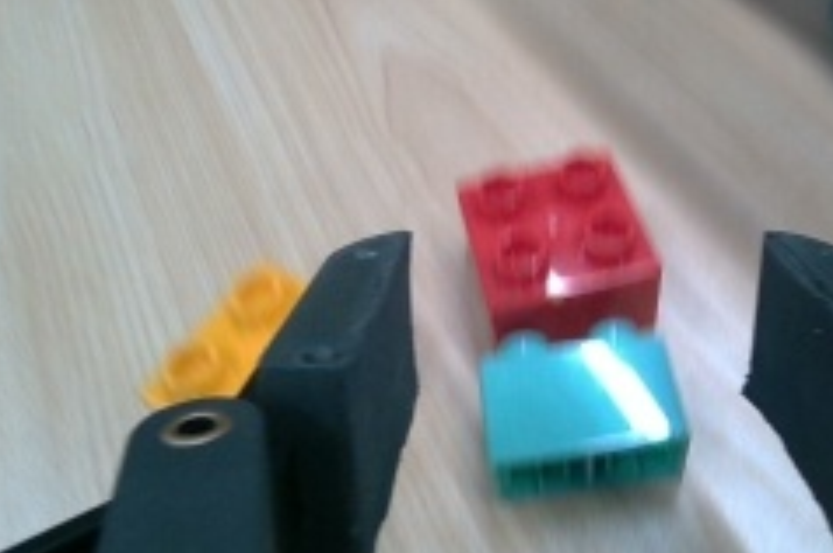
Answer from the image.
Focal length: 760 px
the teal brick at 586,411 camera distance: 12.1 cm
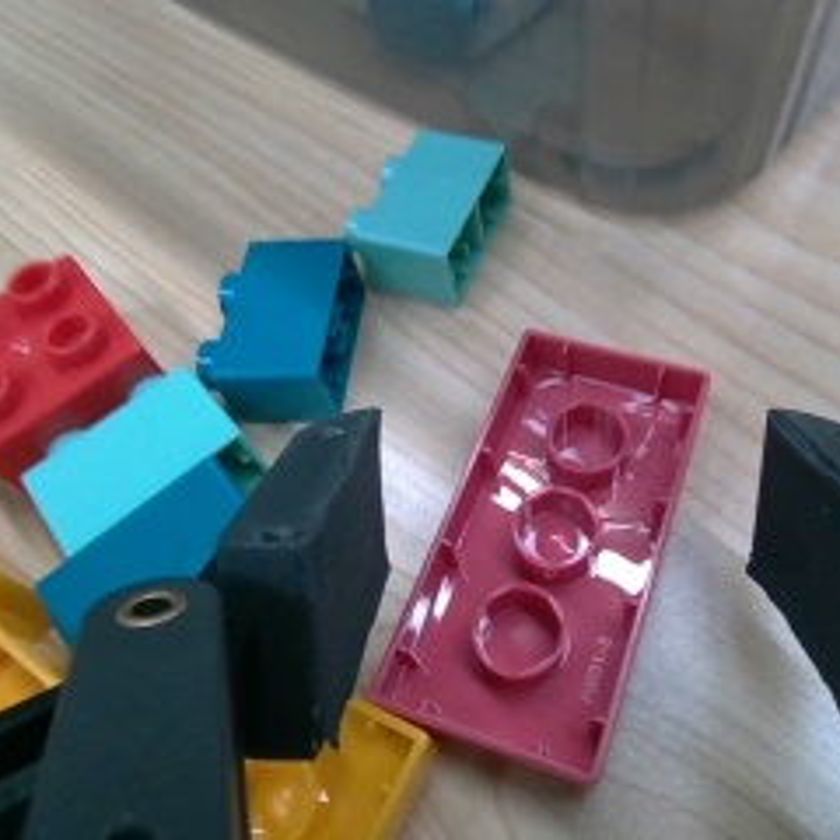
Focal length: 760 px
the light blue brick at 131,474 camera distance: 12.1 cm
